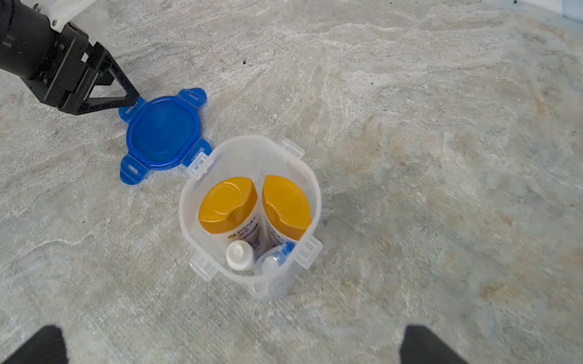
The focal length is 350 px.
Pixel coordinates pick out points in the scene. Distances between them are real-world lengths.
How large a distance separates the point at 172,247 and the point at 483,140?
0.32 m

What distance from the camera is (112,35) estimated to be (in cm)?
44.0

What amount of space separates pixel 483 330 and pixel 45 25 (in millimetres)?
429

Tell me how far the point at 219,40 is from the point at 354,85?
179 mm

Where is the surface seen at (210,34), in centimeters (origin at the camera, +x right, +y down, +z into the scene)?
(-10.8, -18.1, 43.6)

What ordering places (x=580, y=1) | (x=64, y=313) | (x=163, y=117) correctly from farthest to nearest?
1. (x=580, y=1)
2. (x=163, y=117)
3. (x=64, y=313)

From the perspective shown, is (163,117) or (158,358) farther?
(163,117)

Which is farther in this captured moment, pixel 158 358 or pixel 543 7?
pixel 543 7

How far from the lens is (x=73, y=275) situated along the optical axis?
1.066 ft

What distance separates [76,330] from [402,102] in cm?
38.4

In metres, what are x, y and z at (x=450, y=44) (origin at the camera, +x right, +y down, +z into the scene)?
(0.179, -0.150, 0.424)

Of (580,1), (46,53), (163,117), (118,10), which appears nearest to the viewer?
(46,53)

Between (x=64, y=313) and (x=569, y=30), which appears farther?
(x=569, y=30)

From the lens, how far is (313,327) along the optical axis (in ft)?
1.03

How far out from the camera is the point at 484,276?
13.08 inches

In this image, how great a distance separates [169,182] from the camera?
361 mm

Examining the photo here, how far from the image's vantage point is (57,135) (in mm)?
381

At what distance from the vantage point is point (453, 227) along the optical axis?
34.6cm

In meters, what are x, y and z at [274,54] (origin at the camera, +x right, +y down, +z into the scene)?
(-0.024, -0.147, 0.424)

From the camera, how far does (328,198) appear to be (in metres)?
0.36

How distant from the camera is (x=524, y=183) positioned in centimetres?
36.3

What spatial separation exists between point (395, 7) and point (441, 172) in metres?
0.21

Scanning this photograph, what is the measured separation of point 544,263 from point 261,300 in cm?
23.9
